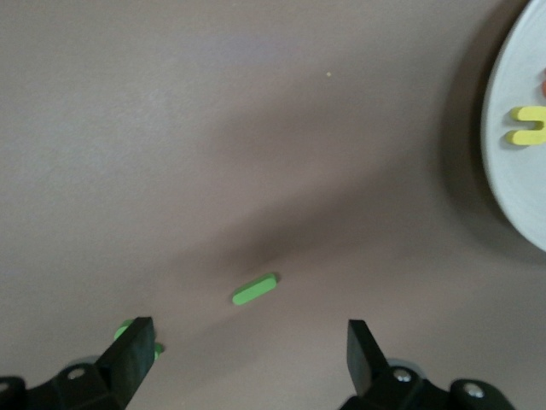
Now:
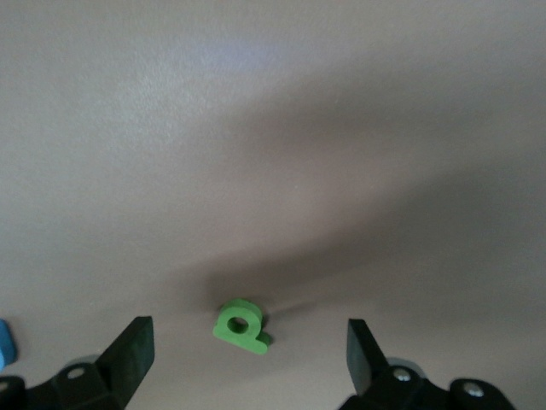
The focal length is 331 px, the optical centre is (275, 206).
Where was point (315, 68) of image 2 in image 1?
[147, 149]
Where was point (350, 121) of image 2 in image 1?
[181, 182]
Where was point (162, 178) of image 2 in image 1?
[52, 240]
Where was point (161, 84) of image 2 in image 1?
[37, 174]
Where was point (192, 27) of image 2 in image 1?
[52, 132]
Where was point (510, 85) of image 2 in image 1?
[288, 142]
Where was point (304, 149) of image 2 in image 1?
[153, 206]
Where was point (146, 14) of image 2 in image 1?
[15, 126]
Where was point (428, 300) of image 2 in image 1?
[274, 301]
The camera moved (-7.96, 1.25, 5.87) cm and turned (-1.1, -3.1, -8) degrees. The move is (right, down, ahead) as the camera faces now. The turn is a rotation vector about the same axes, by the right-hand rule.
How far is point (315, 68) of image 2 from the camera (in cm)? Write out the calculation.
In image 1: (147, 149)
Lens distortion: small
With the camera's turn undone = (147, 149) rotated by (1.1, 3.1, 8) degrees = (176, 128)
Disparity in x = 176 - 315 = -139 px
Pixels from centre = 176 - 275 = -99 px
Depth = (focal length × move right - pixels from centre × move ahead) / disparity = (331 × (-7.96) - (-99) × 5.87) / (-139) = (-2634.76 - (-581.13)) / (-139) = -2053.63 / (-139) = 14.8 cm
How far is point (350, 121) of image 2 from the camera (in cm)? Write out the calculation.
In image 1: (181, 182)
Lens distortion: small
With the camera's turn undone = (181, 182) rotated by (1.1, 3.1, 8) degrees = (204, 165)
Disparity in x = 204 - 350 = -146 px
Pixels from centre = 204 - 275 = -71 px
Depth = (focal length × move right - pixels from centre × move ahead) / disparity = (331 × (-7.96) - (-71) × 5.87) / (-146) = (-2634.76 - (-416.77)) / (-146) = -2217.99 / (-146) = 15.2 cm
